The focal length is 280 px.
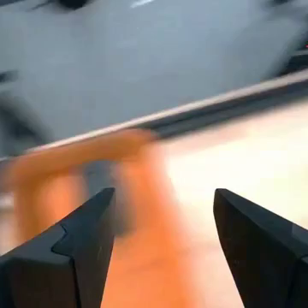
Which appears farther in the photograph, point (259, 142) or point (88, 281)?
point (259, 142)

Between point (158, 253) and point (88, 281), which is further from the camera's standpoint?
point (158, 253)

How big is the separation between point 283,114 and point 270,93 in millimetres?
29

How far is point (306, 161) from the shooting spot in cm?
28.4

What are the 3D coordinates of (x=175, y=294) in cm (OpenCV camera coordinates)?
(1.9, 12.9, 25.4)

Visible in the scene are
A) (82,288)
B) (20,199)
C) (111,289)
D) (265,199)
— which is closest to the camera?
(82,288)

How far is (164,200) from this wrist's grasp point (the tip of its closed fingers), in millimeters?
166

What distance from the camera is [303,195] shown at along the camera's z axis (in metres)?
0.276

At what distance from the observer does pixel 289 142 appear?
0.288m

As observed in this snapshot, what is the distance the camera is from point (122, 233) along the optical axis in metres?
0.266

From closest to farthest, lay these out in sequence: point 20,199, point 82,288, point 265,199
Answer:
point 82,288
point 20,199
point 265,199

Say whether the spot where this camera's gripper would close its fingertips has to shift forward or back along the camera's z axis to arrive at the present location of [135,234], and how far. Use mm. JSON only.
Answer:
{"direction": "forward", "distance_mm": 156}

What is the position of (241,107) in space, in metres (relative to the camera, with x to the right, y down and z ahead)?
(0.086, -0.046, 0.281)

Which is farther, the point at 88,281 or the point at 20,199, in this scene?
the point at 20,199

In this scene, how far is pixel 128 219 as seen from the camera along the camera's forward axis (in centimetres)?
26.9

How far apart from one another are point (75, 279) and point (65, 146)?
16.9 centimetres

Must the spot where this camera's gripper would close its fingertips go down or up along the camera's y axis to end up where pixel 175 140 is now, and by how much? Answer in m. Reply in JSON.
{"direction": "up", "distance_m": 0.035}

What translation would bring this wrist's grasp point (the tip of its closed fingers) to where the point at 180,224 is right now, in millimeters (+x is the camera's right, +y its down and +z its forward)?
(21, 48, 158)

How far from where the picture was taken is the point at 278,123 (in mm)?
292

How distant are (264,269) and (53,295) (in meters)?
0.053

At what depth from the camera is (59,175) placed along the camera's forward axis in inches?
10.68

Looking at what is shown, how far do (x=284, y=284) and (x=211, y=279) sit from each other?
21.2cm

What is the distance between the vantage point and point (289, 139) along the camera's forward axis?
0.289 meters

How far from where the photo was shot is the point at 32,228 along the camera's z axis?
0.768 ft

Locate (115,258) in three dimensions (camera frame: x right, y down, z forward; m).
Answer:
(-0.037, 0.099, 0.260)

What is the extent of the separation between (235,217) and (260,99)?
22.5cm
